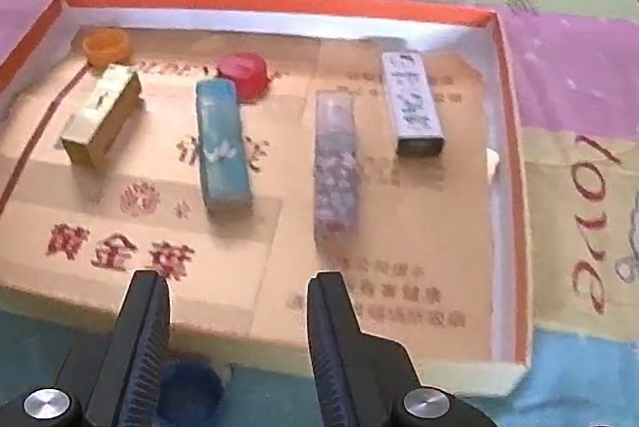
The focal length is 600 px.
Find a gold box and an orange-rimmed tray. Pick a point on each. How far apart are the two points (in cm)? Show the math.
Gold box: at (104, 114), depth ≈ 32.1 cm
Orange-rimmed tray: at (512, 148), depth ≈ 27.0 cm
Offset across the image ≈ 20.6 cm
Depth offset = 32.1 − 27.0 = 5.1 cm
Distance = √(offset across the image² + depth offset²) = √(20.6² + 5.1²) = 21.2 cm
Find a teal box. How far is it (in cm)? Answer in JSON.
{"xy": [222, 148], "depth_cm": 30.4}
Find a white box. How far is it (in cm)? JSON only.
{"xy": [412, 104], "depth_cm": 31.3}
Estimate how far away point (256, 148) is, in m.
0.318
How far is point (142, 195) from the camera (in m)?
0.304
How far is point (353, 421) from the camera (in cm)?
7.7
